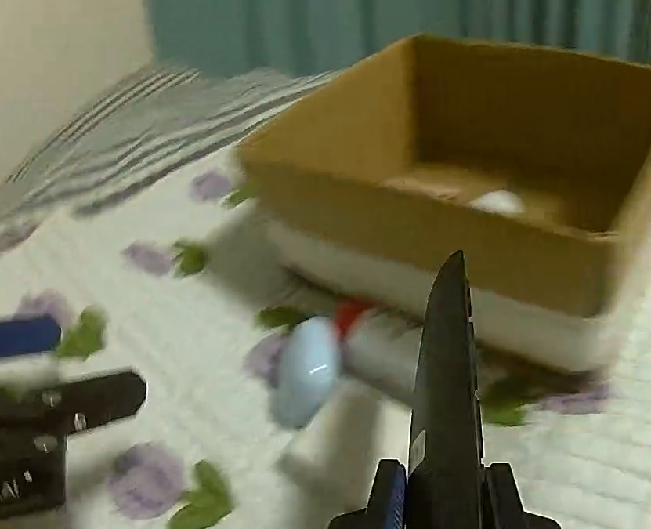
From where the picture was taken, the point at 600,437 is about 184mm away.
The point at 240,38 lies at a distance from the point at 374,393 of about 1270mm.
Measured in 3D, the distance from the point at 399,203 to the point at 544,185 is 188mm.
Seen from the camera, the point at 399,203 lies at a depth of 207mm.
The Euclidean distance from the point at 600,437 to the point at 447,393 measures 125mm.
